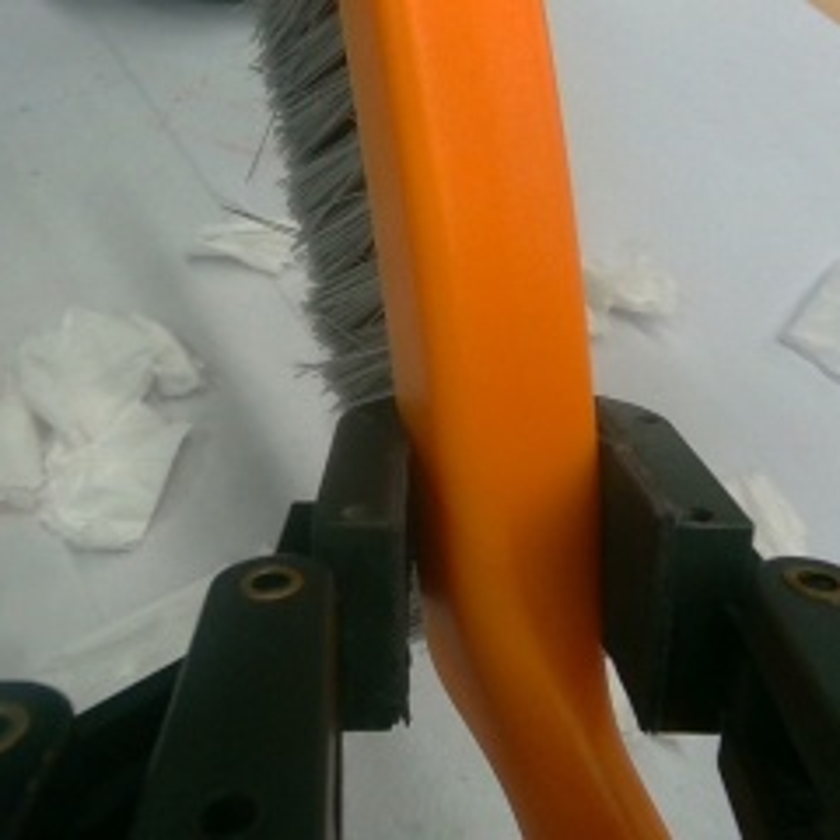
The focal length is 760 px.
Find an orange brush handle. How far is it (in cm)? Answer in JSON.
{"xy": [449, 61], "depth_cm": 8.0}
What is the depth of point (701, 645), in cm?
7.6
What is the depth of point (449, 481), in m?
0.089
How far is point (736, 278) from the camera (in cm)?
27.2
